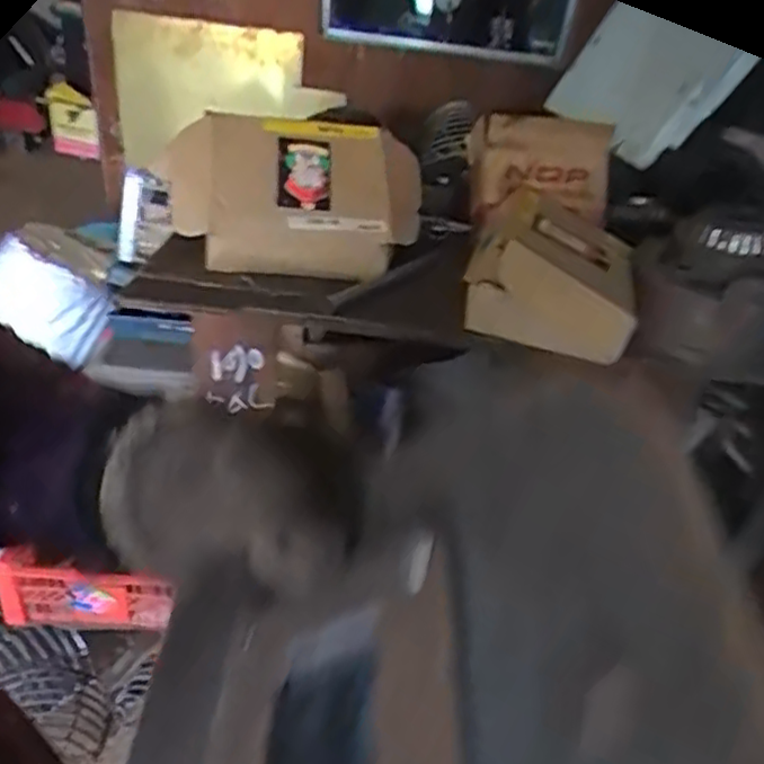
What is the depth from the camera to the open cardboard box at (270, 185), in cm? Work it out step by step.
Opposite edges: (150, 168), (422, 187)
True size parallel to the image plane ≈ 40.2 cm
Apparent size = √((422 - 150)² + (187 - 168)²) = 273 px
Focal length ≈ 730 px
Distance = focal length × true size / apparent size = 730 × 40.2 / 273 = 107.5 cm
